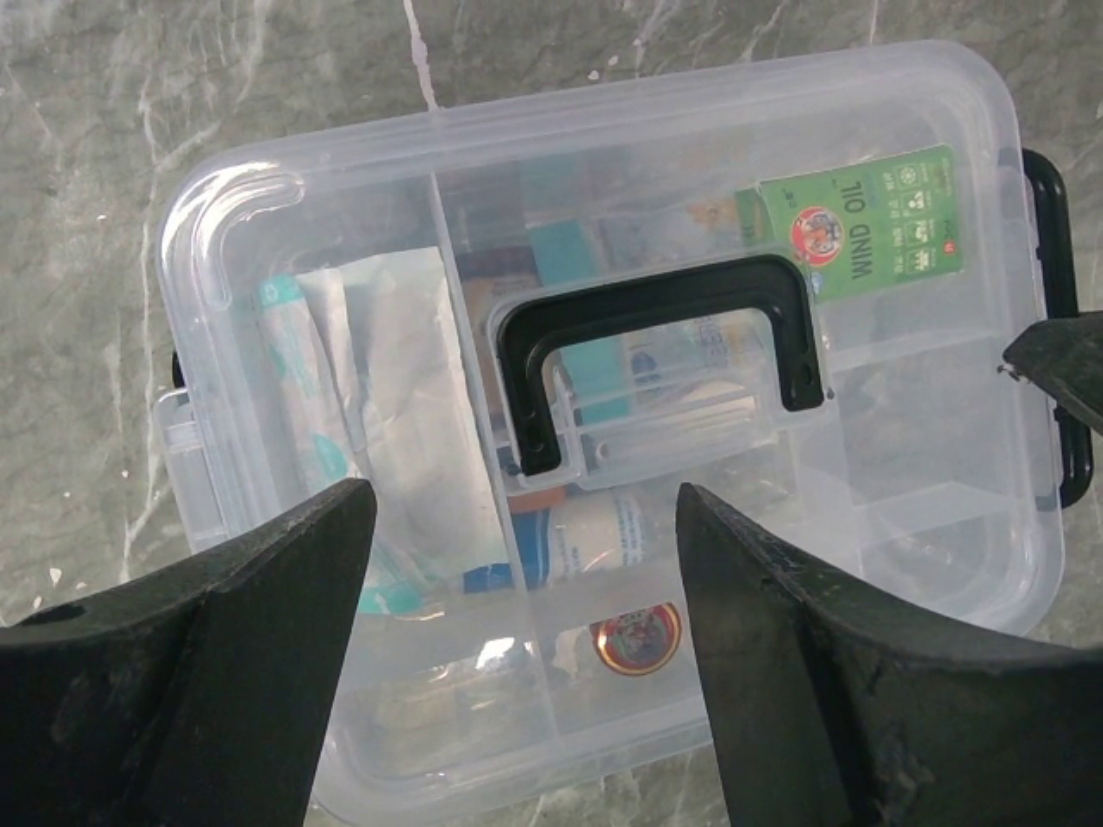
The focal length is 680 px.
From which side should air be blown at the green Wind Oil box at (857, 216) to move it toward the photo's middle, right or left?
right
If this photo were flipped top-to-bottom, which side of the black handle at (655, 297) would the white sachet at (405, 397) be on: right or left?
left
Switching this landscape shot to portrait by rotating it 90 degrees to the left, is the white sachet at (405, 397) above or below the black handle at (655, 297)?
below
